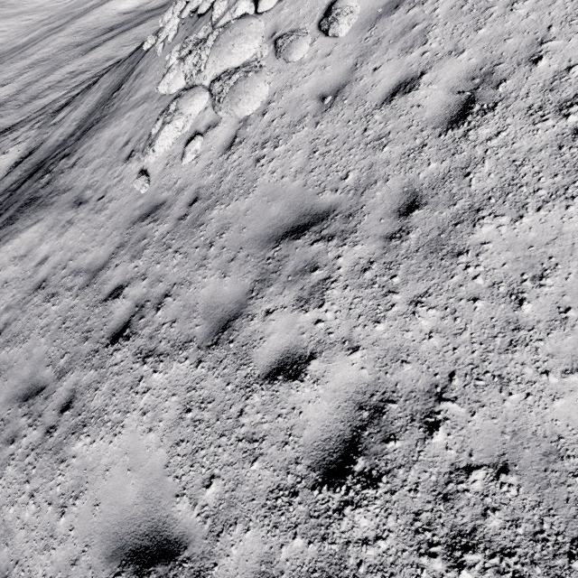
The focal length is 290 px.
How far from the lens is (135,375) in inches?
168

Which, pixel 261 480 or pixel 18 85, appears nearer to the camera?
pixel 261 480

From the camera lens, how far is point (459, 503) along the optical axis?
2195 millimetres

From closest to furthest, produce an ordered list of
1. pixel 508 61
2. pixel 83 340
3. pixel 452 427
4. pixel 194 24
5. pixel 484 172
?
pixel 452 427 < pixel 484 172 < pixel 508 61 < pixel 83 340 < pixel 194 24

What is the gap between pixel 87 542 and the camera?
3.48 meters

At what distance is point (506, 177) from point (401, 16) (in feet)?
12.0

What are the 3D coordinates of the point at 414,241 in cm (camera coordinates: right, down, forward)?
(139, -53, 320)

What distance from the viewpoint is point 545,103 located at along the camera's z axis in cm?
311

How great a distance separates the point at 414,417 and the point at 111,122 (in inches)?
517

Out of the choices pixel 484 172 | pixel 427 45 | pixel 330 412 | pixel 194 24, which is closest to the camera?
pixel 330 412

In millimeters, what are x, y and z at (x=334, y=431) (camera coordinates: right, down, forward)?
(438, 1367, 2777)

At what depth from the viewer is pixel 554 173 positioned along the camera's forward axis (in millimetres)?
2848

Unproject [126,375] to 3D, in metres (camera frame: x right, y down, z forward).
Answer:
(-2.45, 1.30, 4.36)

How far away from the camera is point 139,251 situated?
5848 mm

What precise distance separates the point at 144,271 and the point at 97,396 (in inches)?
88.0

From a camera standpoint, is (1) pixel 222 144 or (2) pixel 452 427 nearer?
(2) pixel 452 427

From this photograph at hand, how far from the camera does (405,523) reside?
7.48ft

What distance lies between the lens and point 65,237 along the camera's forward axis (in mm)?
7934

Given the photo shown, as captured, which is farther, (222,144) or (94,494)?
(222,144)

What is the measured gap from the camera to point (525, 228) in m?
2.77

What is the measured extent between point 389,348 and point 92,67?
93.1 metres

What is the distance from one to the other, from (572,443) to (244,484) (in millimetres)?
2777

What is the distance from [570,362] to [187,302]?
14.4ft
